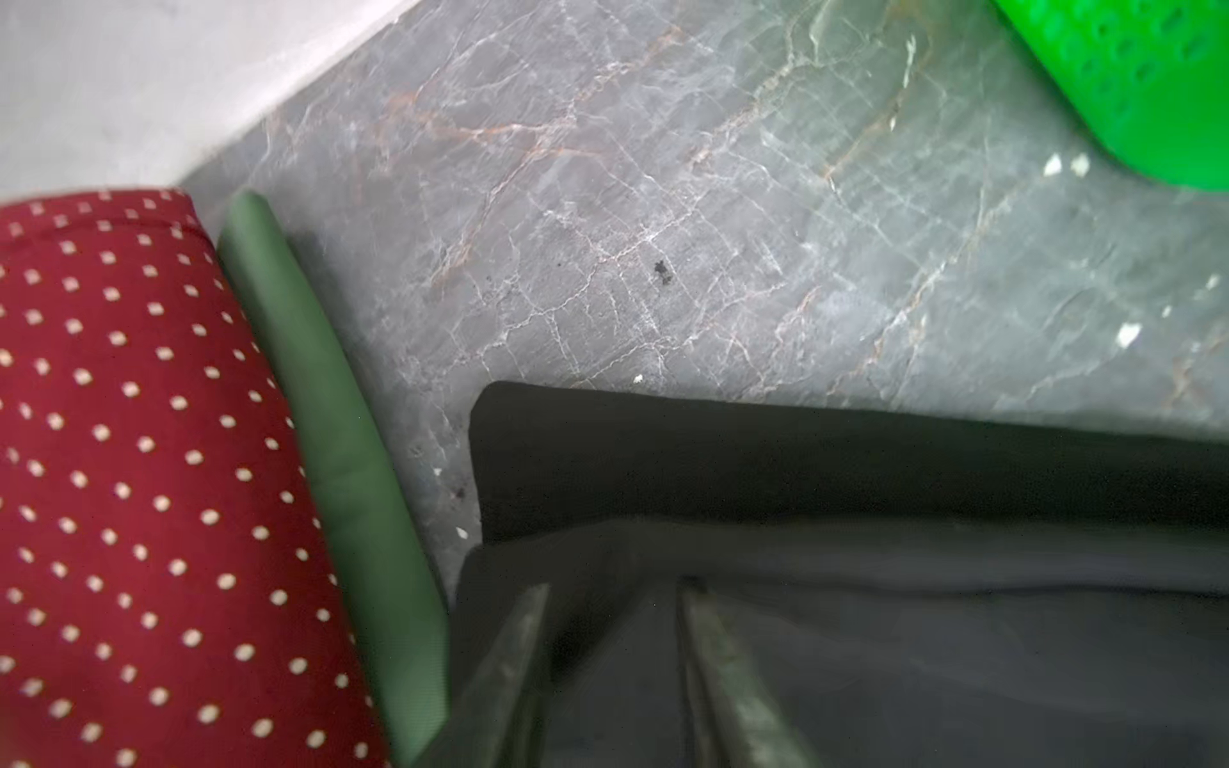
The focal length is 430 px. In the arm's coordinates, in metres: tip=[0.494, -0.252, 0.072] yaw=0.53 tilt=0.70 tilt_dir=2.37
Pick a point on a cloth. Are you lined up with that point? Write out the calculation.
Cloth: at (176, 651)
Going straight down, the gripper lands at: (648, 557)
Offset right in the picture ≈ -0.107 m
Offset up in the picture ≈ -0.012 m
Picture right, in the arm's axes = (cos(yaw), sin(yaw)) = (cos(0.53), sin(0.53)) = (0.863, 0.506)
Picture up, in the arm's axes = (-sin(yaw), cos(yaw)) = (-0.506, 0.863)
Move = offset right * picture right + offset up * picture up = -0.107 * (0.863, 0.506) + (-0.012) * (-0.506, 0.863) = (-0.086, -0.064) m
Goal = tip + move = (0.494, -0.252) + (-0.086, -0.064) = (0.408, -0.316) m
Distance to move = sqrt((-0.086)^2 + (-0.064)^2) = 0.107 m
Lined up (within 0.02 m)? 0.107 >= 0.02, so no
